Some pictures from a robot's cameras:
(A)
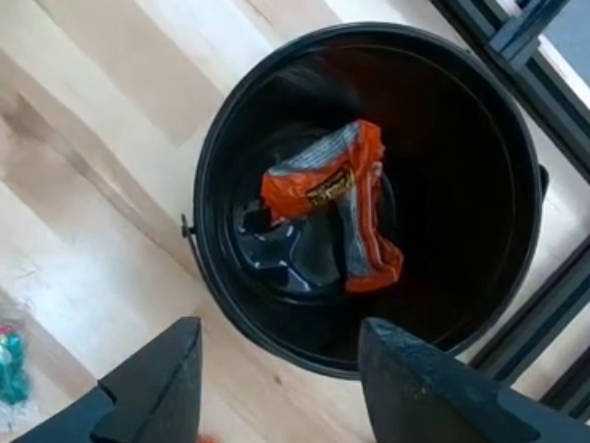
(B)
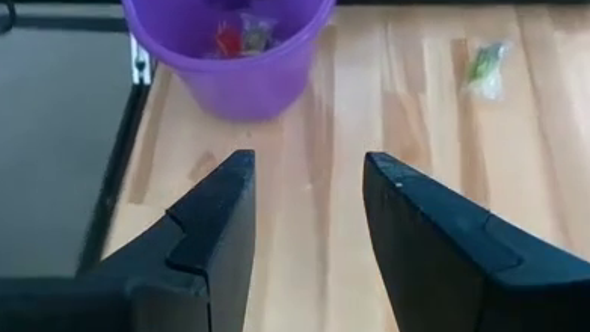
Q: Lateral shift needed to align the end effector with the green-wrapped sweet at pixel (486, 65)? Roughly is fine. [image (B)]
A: right by 19cm
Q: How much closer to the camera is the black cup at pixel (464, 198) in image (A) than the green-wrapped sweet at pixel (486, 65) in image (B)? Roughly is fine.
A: 20cm
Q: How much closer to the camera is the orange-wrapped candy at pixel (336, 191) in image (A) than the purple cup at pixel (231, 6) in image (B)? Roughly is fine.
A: 19cm
